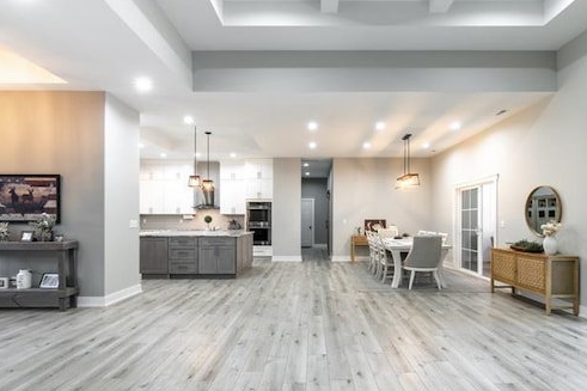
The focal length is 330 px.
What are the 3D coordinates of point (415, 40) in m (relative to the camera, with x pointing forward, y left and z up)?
(4.10, -1.52, 1.90)

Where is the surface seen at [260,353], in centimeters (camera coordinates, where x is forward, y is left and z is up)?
(279, 28, -136)

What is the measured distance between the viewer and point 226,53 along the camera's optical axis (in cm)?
460

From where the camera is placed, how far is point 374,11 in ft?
12.6

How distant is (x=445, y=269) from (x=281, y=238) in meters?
4.34

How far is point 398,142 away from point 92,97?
564 centimetres

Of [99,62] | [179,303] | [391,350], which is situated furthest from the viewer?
[179,303]

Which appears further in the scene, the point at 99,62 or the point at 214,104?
the point at 214,104

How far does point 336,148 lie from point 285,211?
7.76 feet

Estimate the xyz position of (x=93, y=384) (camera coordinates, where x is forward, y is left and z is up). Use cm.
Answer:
(235, 138, -133)

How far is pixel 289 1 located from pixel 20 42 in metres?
2.69

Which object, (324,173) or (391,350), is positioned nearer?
(391,350)

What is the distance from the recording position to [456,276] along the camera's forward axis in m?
6.50

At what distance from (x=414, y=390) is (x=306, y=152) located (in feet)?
23.1

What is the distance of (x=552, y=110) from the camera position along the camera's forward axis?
4.30 m

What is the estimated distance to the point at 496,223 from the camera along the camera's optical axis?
5641 mm

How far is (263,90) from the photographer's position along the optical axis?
14.8 feet

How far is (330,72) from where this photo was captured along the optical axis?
4430 mm

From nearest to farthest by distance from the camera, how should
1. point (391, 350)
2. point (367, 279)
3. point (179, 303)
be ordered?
point (391, 350), point (179, 303), point (367, 279)

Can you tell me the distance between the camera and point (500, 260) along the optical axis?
15.6ft

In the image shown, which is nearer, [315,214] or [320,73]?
[320,73]

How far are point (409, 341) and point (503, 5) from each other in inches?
152

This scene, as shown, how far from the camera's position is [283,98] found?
4.73 m
